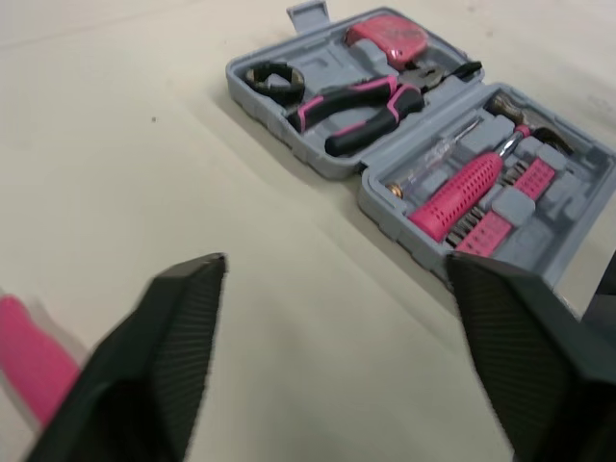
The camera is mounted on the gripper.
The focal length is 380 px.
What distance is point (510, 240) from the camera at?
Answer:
Close to 22.5 centimetres.
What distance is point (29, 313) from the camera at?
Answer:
Close to 16.2 centimetres.
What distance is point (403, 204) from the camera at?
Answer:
Close to 21.0 centimetres.
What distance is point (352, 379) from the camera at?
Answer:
Close to 16.6 centimetres.
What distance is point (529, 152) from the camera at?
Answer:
Close to 25.8 centimetres.
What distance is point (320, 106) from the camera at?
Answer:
Close to 24.6 centimetres.
